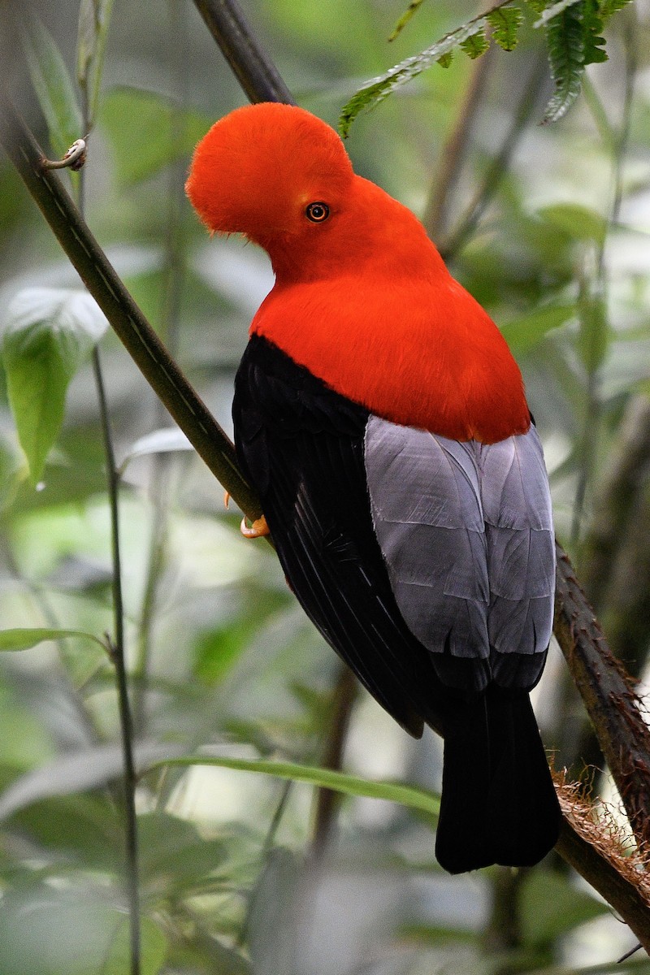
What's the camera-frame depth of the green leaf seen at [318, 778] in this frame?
Estimated at 0.575 metres.
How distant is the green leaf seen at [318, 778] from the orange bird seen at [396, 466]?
They're about 0.117 metres apart.
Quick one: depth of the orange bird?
0.602 metres from the camera.
